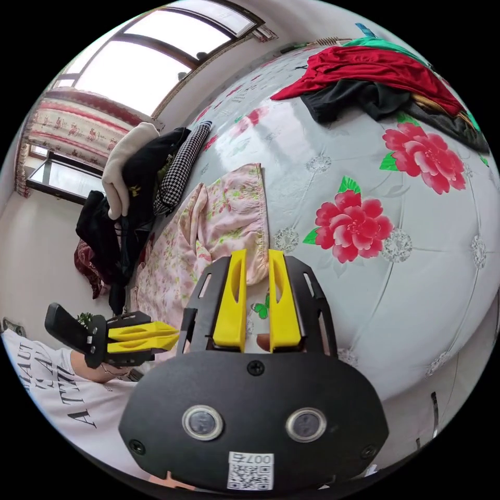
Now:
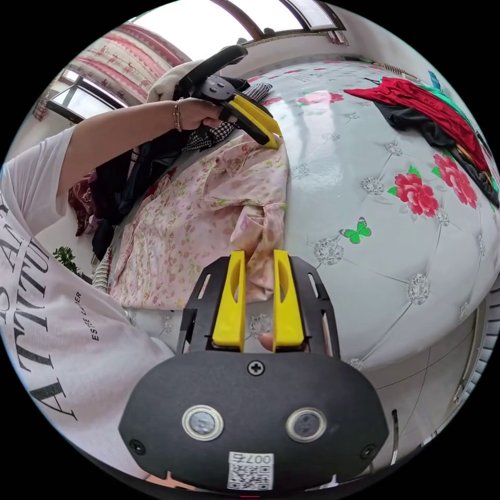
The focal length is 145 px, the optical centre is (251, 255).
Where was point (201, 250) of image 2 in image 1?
[174, 322]
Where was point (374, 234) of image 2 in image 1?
hidden
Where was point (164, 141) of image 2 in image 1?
[136, 214]
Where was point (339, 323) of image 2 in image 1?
hidden
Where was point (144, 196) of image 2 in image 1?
[138, 261]
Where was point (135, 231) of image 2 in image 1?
[137, 297]
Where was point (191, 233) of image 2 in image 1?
[166, 307]
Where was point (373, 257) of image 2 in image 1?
hidden
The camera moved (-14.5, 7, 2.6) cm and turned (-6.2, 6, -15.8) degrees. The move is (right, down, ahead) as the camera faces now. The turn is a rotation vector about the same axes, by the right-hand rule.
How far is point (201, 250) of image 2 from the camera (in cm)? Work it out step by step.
Same point in image 1: (174, 322)
Lens distortion: too large to triangulate
Depth ≈ 24.3 cm
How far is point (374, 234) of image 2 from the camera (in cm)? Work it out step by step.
Same point in image 1: hidden, so can't triangulate
Depth ≈ 13.9 cm
